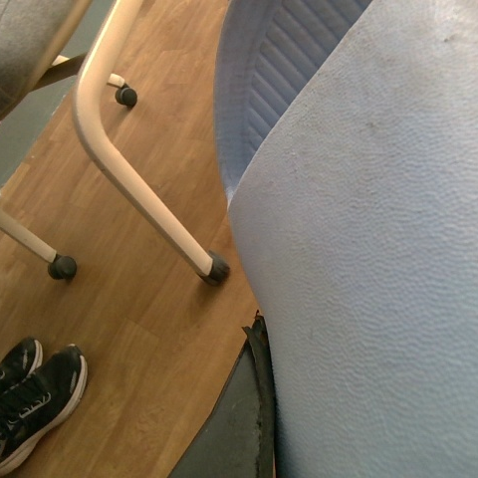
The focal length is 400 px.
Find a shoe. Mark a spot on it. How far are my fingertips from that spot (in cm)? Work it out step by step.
Where the fingertips would meet: at (278, 328), depth ≈ 10.2 cm
Shoe: at (17, 417), depth ≈ 69.1 cm
Ahead = object depth − fingertip depth = 69.1 − 10.2 = 58.9 cm
Right of the fingertips ≈ -40.6 cm
Down from the fingertips ≈ 28.3 cm
Distance = √(ahead² + right² + down²) = √(58.9² + (-40.6)² + 28.3²) = 76.9 cm
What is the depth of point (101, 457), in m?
0.672
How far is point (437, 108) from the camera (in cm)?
6.0
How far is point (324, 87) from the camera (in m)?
0.069
